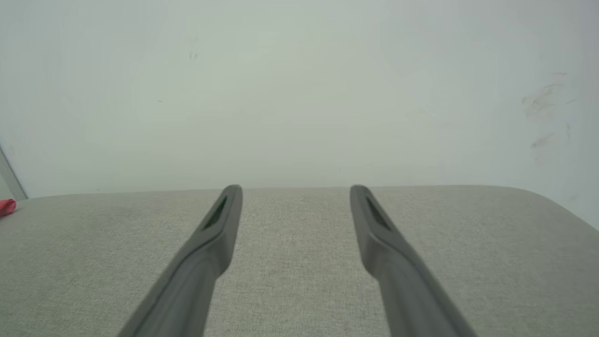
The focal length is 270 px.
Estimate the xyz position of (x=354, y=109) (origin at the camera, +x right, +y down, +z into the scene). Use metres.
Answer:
(0.123, -0.131, 0.610)

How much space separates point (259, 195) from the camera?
48.4 centimetres

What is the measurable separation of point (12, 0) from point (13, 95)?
236mm

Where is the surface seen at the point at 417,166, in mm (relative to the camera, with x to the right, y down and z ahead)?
(278, -4, 645)

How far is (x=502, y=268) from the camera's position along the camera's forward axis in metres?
0.29

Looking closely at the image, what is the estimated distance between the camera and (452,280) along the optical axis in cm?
27.6

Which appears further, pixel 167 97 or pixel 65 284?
pixel 167 97

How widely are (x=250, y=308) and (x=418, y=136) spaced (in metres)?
0.53

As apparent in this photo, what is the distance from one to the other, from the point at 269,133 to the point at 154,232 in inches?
13.67

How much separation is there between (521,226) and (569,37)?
438mm

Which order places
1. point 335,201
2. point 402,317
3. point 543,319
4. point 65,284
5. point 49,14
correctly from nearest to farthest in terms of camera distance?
point 402,317
point 543,319
point 65,284
point 335,201
point 49,14

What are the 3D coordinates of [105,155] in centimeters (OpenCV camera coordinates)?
(-52.8, -3.6, 71.3)

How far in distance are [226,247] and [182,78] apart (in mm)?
632

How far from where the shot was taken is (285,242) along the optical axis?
343 millimetres

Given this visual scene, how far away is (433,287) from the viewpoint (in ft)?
0.21

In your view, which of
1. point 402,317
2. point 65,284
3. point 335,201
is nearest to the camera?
point 402,317

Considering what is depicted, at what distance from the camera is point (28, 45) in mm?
618

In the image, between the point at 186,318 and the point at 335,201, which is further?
the point at 335,201

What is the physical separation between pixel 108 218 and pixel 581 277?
0.64m

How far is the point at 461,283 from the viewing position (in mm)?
273

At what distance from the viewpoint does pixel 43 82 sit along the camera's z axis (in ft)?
2.13

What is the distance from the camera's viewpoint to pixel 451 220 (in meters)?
0.38

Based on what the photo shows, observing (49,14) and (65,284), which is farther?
(49,14)
